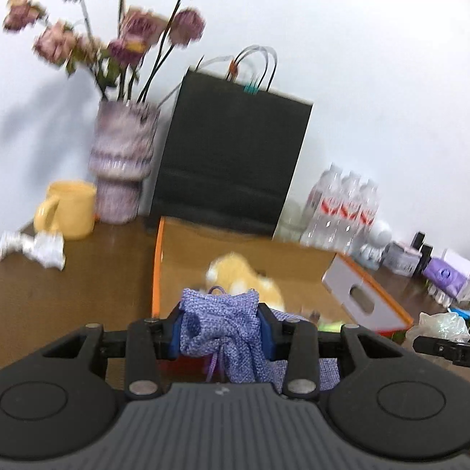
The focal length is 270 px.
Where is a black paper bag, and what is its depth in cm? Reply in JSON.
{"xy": [233, 144], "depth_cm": 48.7}
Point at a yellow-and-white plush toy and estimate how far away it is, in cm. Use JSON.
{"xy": [229, 271], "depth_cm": 30.2}
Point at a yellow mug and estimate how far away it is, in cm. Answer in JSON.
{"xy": [66, 211], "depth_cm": 39.0}
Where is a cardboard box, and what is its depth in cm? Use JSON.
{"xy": [187, 247], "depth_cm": 42.4}
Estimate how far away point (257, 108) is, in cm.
46.7
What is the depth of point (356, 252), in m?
0.713
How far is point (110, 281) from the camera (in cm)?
34.6
